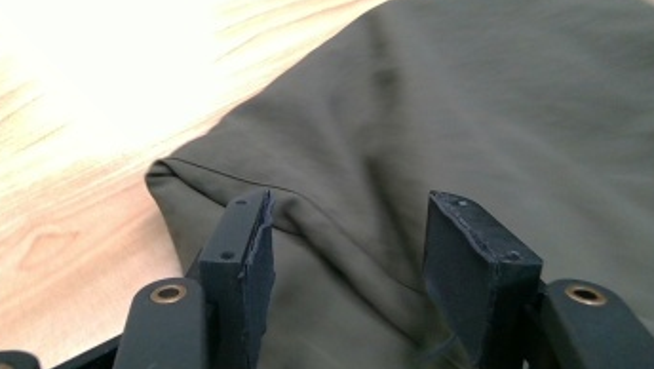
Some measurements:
1. Can you tell me which is farther away, the point at x=445, y=368 or the point at x=141, y=221? Reply in plain English.
The point at x=141, y=221 is deeper.
2. Is the point at x=590, y=172 set back farther from the camera than the point at x=109, y=318? True or false?
true
3. the depth at the cloth near x=358, y=164? (in cm) Reply in plain English.
Maybe 18.0 cm.
4. Which is nearer in depth, the point at x=632, y=255 or the point at x=487, y=101? Reply in plain English.
Pretty sure it's the point at x=632, y=255.
5. Please report the distance between the lens and the point at x=107, y=128. (in cm) Reply in plain English.
I'd say 18.1 cm.
6. distance the point at x=632, y=255 and the point at x=141, y=221
(in cm) Reply in plain English.
About 20.3 cm apart.
